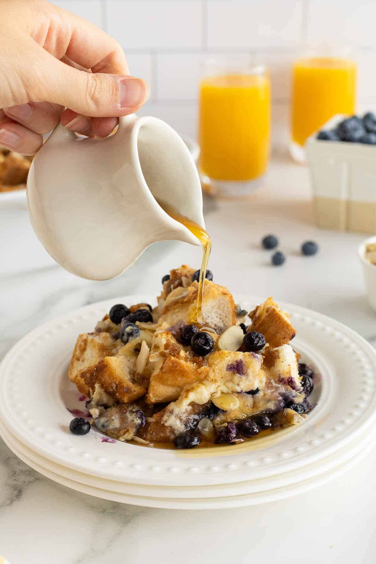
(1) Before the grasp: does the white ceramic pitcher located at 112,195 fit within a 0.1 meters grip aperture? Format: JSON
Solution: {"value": true}
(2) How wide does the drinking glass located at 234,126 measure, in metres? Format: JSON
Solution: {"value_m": 0.064}
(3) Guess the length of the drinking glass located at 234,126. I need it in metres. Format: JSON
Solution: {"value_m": 0.121}
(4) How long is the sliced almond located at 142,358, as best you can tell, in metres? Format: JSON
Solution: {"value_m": 0.016}
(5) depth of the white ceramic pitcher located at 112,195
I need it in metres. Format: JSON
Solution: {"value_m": 0.472}
